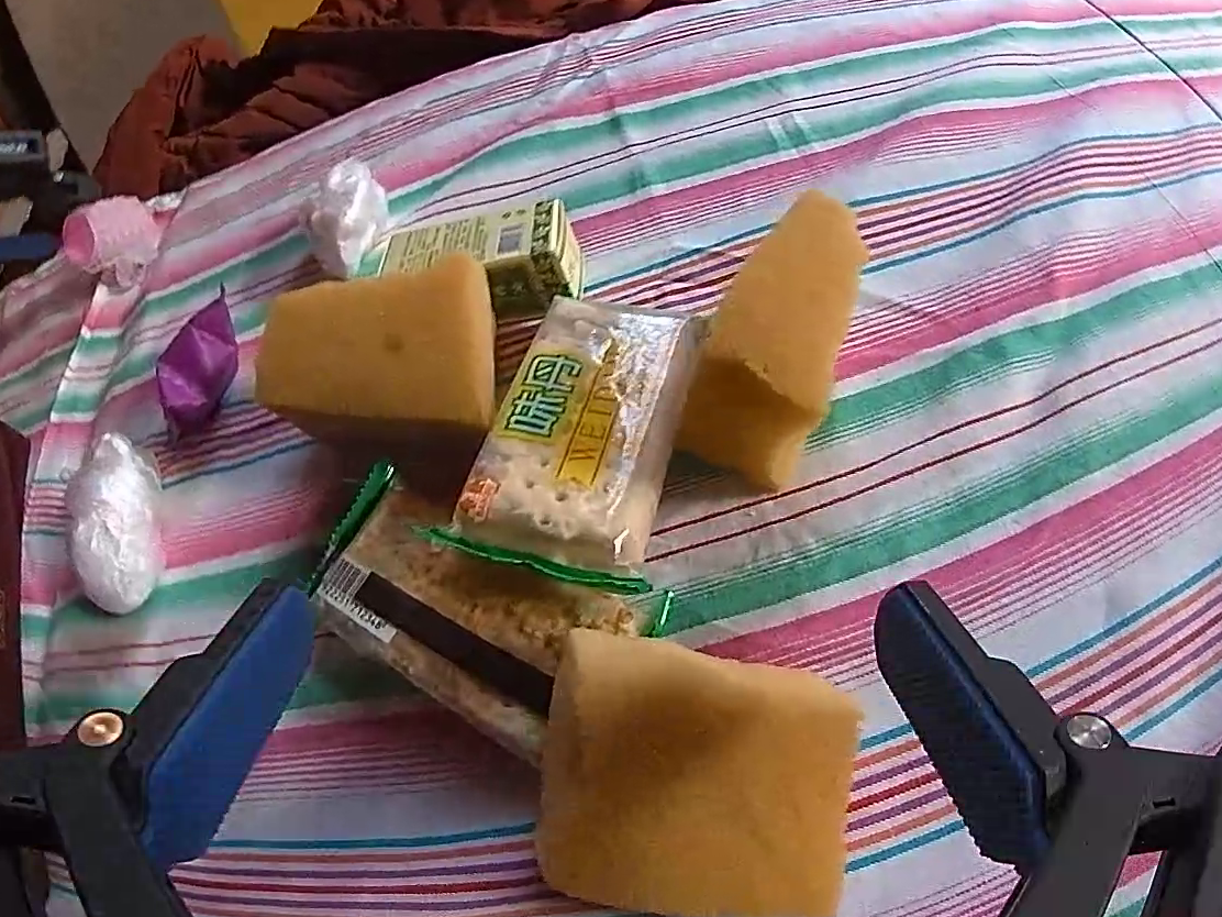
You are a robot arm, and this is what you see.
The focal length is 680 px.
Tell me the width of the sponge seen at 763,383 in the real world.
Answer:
Best guess: 3.2 cm.
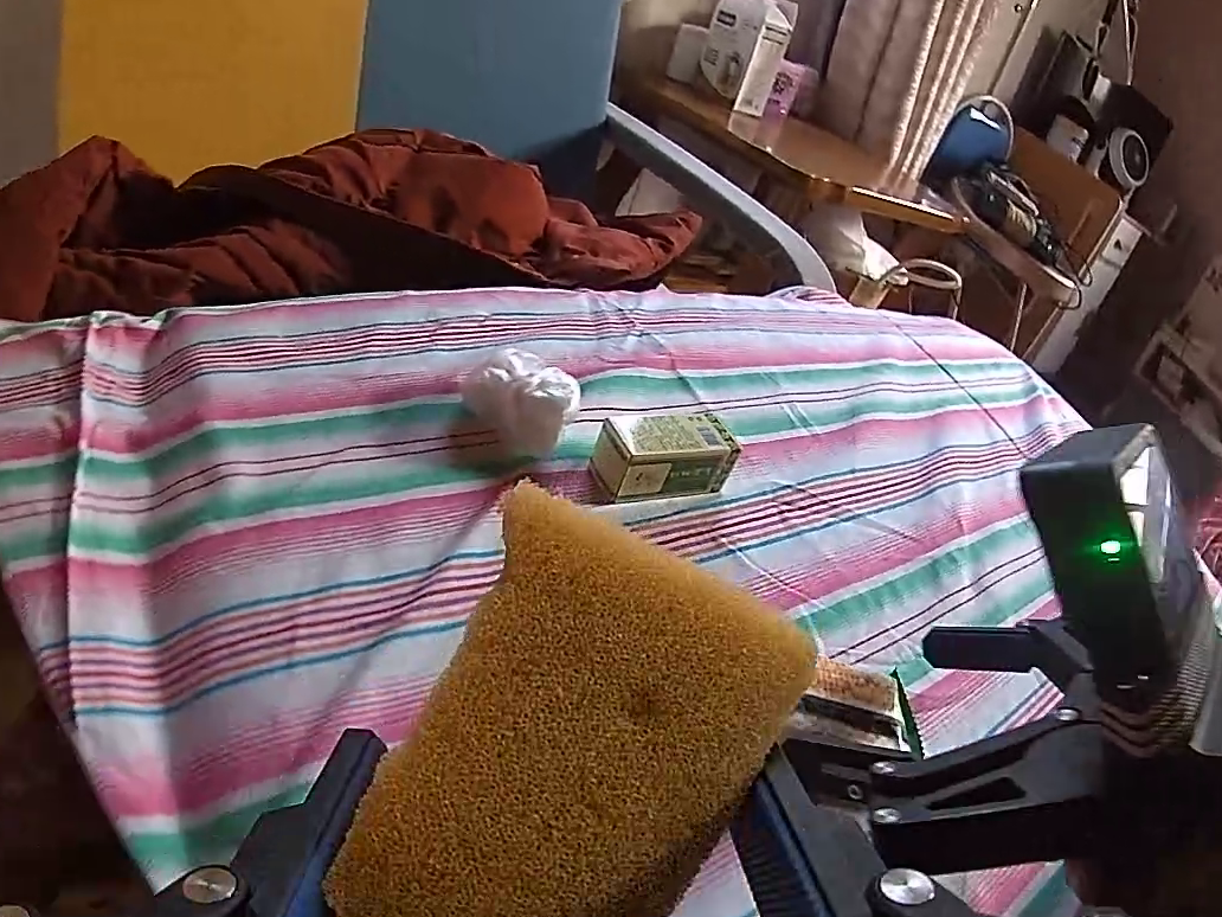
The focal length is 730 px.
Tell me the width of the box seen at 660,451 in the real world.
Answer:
Best guess: 4.1 cm.
